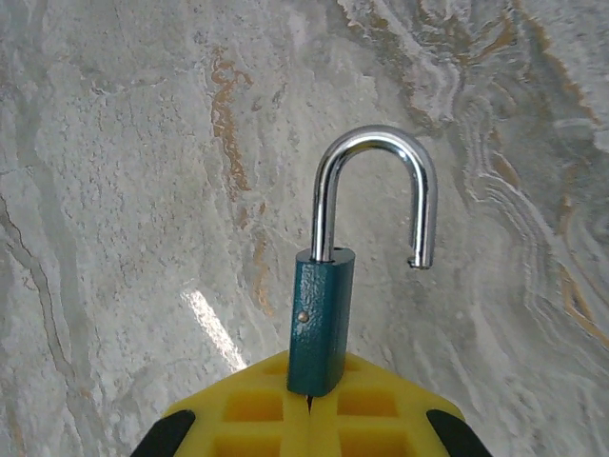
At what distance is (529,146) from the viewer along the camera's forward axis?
139 mm

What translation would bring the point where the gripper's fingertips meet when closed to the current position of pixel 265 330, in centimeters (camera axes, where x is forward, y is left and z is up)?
(5.9, 1.7, -0.6)

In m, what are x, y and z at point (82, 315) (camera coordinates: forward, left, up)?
(0.173, 0.105, -0.041)

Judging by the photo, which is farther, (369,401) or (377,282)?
(377,282)

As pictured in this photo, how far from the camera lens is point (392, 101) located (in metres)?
0.153

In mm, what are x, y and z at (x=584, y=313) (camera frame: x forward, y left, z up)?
(129, -98, -30)

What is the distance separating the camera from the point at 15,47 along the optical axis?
0.202 metres

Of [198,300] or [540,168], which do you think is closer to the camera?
[540,168]

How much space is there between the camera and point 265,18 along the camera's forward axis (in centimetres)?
17.0

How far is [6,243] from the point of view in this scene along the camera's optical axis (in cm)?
18.8

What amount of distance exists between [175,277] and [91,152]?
79 mm

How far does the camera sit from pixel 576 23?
14.1cm

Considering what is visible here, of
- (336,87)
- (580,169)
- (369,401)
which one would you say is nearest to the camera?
(369,401)

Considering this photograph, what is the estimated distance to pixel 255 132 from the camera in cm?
16.4

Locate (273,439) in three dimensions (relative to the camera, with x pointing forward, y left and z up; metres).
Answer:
(0.058, 0.005, -0.033)

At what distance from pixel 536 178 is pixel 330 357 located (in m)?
0.116

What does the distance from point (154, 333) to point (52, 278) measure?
62 millimetres

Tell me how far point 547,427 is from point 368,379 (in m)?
0.096

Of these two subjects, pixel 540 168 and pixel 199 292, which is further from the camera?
pixel 199 292

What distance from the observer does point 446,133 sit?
0.146 m

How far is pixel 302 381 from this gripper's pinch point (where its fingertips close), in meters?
0.027

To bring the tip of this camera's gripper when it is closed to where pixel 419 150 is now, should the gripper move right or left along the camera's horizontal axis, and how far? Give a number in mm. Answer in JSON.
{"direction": "right", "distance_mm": 18}

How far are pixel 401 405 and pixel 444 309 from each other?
0.266ft

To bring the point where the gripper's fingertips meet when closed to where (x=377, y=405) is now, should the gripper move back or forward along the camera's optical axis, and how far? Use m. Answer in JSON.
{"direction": "back", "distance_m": 0.021}

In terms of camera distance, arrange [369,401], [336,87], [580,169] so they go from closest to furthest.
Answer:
[369,401] < [580,169] < [336,87]

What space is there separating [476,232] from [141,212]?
0.475ft

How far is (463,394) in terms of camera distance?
0.134 meters
